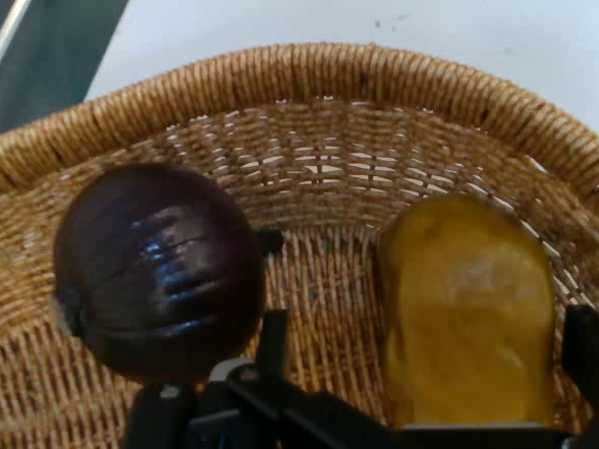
**From this vantage point, how far off is the spot at pixel <126, 185>? [cm] Just the number.**
20.0

**Check whether the camera can see a dark purple onion. (yes/no)**
yes

**how far away is the spot at pixel <420, 226> from the camera in this shot
[cm] Just the number.**
20.5

